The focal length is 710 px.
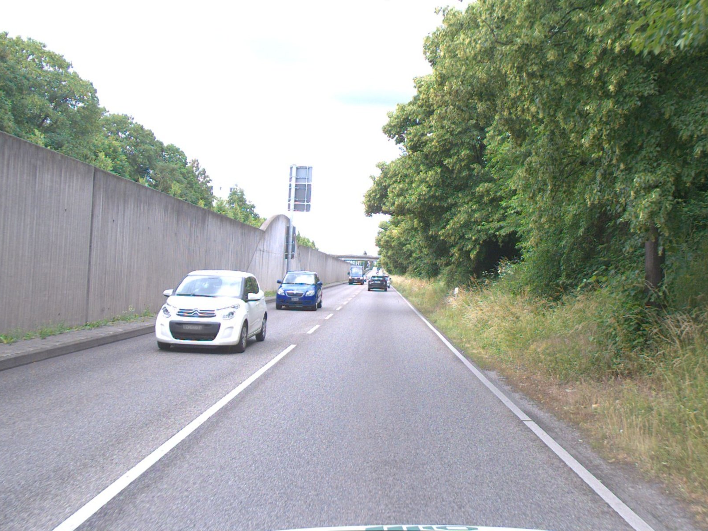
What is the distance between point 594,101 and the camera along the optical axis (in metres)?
8.34

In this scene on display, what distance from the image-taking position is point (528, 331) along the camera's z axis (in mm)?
13773

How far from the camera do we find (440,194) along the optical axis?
93.2ft

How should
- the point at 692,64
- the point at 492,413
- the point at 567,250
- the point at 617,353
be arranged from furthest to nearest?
the point at 567,250
the point at 617,353
the point at 692,64
the point at 492,413

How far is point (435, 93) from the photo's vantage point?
34.7 feet

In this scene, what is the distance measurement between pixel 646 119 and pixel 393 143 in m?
22.9

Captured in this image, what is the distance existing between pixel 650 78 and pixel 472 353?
7400 mm

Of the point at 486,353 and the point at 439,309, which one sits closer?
the point at 486,353

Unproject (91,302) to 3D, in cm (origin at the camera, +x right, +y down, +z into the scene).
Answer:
(-568, 75, 1578)

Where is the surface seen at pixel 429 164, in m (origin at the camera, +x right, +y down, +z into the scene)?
(3.19, -4.05, 30.05)

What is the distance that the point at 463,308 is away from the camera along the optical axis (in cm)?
2240

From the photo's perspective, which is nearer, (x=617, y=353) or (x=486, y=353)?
(x=617, y=353)

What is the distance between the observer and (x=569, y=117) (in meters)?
8.80

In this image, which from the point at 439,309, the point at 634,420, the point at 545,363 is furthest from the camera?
the point at 439,309

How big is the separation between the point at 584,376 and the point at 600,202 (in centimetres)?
244

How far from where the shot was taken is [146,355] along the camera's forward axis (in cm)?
1273

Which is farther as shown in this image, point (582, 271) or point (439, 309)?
point (439, 309)

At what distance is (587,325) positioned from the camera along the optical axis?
462 inches

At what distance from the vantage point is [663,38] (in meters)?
5.36

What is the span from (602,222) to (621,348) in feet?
25.5

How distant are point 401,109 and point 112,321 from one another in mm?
17483

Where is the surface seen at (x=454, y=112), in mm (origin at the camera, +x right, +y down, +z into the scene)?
(1631, -2367, 11518)

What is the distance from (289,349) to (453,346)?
3.92 m
